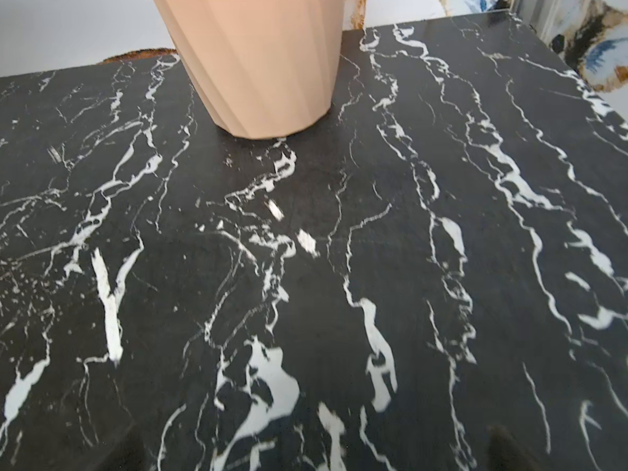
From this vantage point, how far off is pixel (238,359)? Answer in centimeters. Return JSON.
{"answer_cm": 17.6}

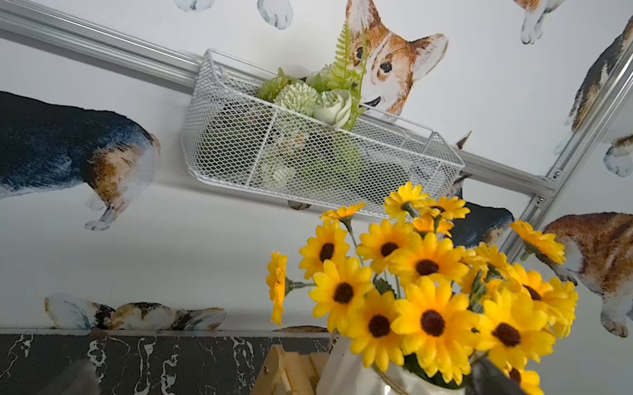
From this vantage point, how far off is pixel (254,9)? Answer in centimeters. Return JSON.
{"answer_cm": 47.0}

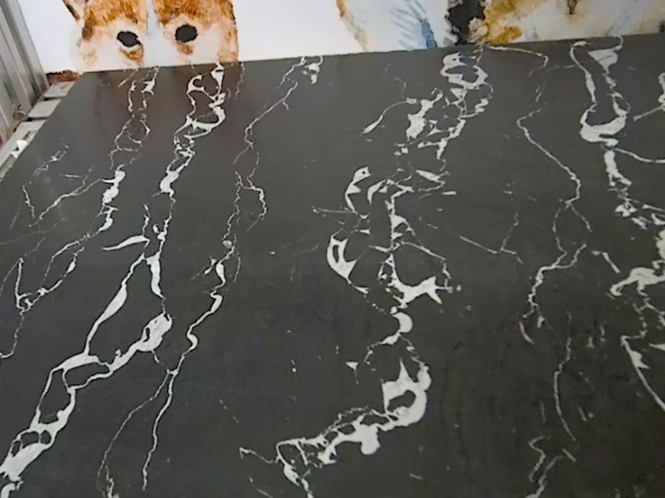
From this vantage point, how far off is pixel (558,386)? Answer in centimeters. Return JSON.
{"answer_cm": 21.7}

